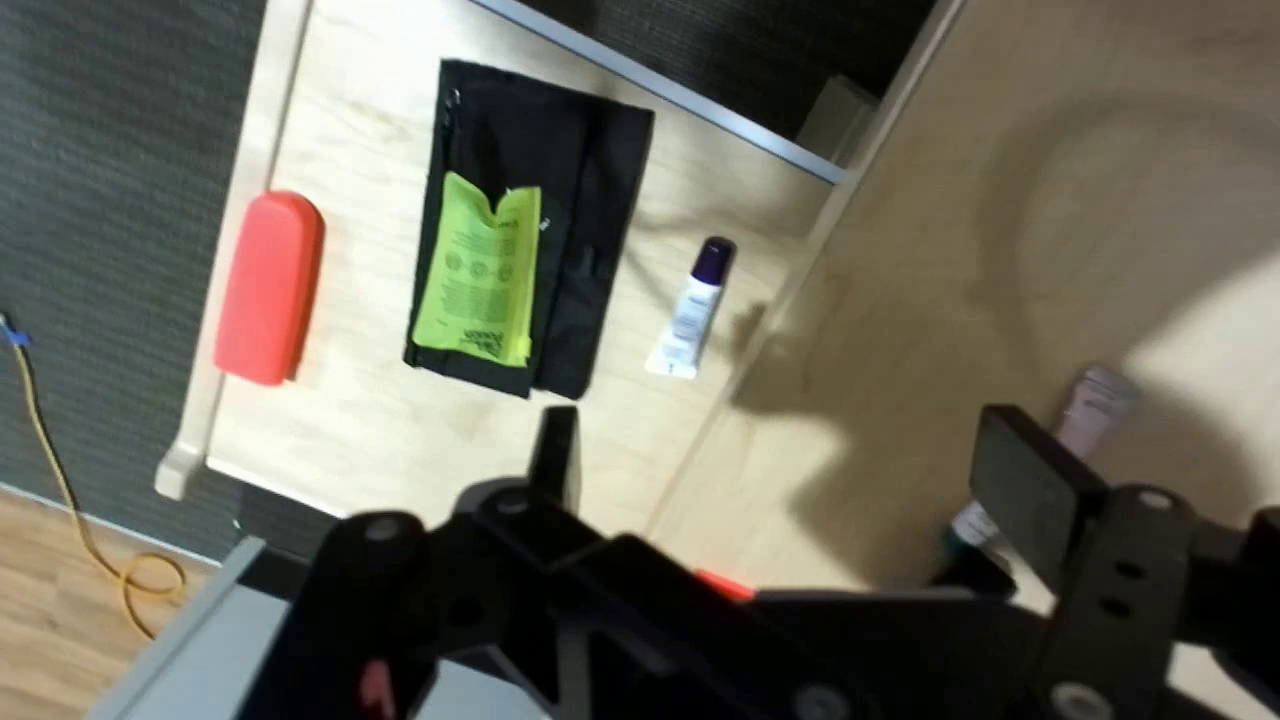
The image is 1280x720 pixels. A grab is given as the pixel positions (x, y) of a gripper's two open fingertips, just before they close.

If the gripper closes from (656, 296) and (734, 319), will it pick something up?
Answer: Yes

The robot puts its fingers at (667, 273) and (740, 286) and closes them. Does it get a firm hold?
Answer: Yes

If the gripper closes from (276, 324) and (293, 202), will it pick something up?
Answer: No

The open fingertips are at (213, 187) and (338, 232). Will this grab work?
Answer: No

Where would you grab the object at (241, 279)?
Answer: [[226, 263], [327, 312]]

